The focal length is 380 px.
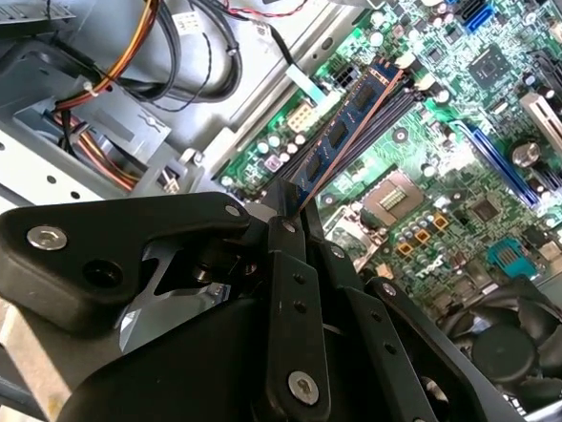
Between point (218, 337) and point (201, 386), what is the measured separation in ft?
0.04

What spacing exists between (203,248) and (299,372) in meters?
0.05

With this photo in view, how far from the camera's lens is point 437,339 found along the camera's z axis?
101 millimetres

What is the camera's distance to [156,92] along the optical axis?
0.845 ft

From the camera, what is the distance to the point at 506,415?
0.08 m

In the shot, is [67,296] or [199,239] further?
[199,239]

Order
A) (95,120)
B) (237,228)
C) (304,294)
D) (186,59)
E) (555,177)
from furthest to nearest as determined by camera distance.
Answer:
(555,177) > (186,59) > (95,120) > (237,228) > (304,294)

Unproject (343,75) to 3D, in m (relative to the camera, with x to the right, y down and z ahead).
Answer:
(0.043, -0.094, 0.265)

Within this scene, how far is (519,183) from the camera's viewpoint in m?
0.30

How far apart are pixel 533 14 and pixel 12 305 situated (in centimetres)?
31.5

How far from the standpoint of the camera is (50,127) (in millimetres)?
273

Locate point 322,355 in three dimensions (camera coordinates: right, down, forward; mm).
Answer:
(8, 27, 70)

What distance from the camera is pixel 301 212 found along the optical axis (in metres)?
0.14

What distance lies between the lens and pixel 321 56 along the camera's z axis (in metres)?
0.27

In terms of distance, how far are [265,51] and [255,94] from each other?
32mm

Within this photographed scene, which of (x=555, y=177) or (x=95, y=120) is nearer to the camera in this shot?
(x=95, y=120)

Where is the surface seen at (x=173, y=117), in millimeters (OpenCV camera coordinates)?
(-84, -73, 294)

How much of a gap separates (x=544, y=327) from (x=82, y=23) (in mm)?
379

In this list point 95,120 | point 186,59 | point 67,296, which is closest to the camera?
point 67,296

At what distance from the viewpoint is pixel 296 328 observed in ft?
0.24

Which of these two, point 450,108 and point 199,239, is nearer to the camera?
point 199,239

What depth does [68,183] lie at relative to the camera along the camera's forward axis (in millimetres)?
145

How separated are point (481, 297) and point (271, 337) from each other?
0.30 m
